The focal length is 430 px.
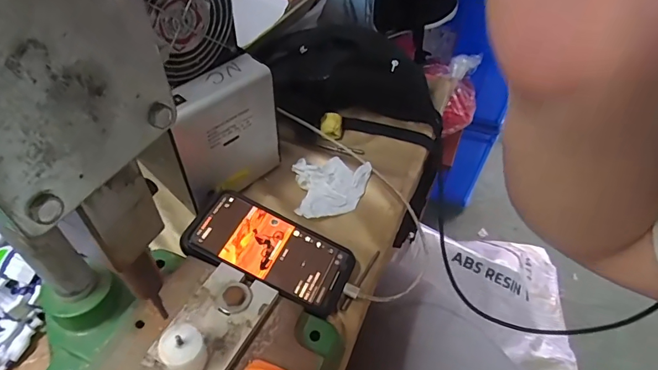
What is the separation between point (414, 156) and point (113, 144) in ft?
1.494

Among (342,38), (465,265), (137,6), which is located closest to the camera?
(137,6)

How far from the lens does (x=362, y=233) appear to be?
0.485 metres

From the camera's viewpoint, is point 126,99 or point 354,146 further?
point 354,146

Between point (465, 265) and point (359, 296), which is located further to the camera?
point (465, 265)

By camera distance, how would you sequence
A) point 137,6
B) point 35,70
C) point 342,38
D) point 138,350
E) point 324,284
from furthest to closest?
point 342,38 > point 324,284 > point 138,350 > point 137,6 > point 35,70

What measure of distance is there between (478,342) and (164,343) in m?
0.394

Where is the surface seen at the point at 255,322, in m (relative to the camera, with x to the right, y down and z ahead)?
(-0.062, 0.117, 0.367)

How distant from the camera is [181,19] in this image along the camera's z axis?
39.6 centimetres

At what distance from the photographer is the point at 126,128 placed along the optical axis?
0.167m

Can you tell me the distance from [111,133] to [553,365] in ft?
4.082

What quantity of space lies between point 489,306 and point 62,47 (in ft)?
3.446

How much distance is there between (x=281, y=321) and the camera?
14.85 inches

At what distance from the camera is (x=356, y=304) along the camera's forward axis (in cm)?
43.2

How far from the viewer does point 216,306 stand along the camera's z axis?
0.375 meters

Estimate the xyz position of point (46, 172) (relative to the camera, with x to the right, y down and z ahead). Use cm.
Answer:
(-9.3, -0.4, 14.2)

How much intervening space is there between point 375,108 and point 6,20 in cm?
51.8

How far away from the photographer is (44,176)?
0.466 feet

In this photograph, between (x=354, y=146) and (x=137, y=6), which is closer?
(x=137, y=6)

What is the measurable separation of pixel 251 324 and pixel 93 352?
0.132m

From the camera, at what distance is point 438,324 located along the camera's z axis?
552 mm

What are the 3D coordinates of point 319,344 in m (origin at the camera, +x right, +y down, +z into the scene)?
(-0.008, 0.140, 0.378)

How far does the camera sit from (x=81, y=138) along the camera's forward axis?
149 mm
